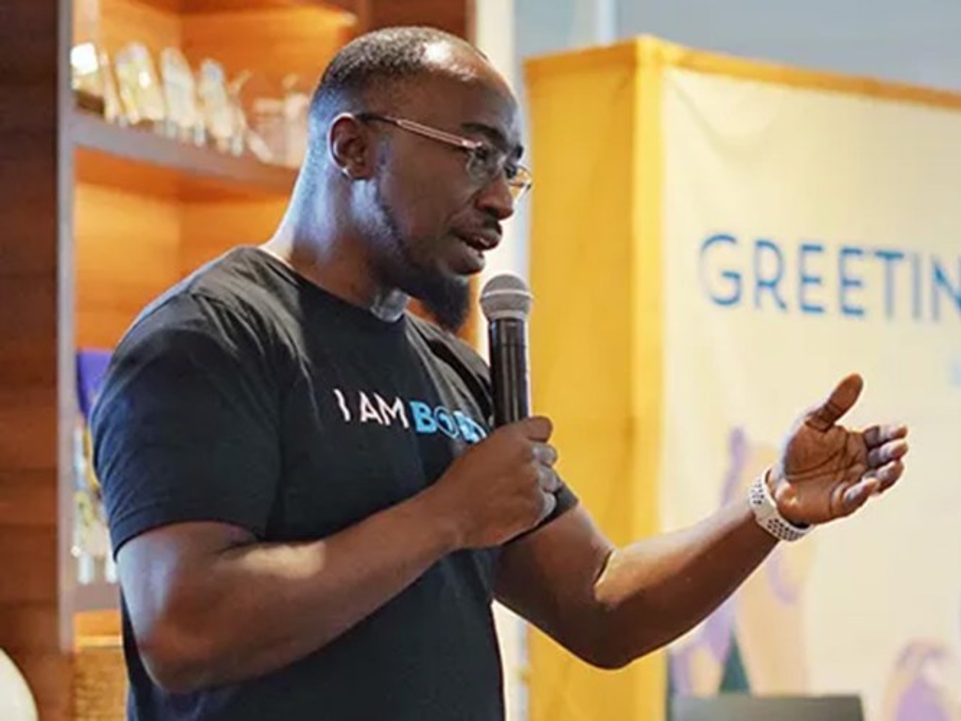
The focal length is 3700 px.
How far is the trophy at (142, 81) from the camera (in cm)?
569.5
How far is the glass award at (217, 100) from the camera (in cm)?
614.8
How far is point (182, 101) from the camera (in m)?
5.918
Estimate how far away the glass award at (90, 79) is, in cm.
529.3
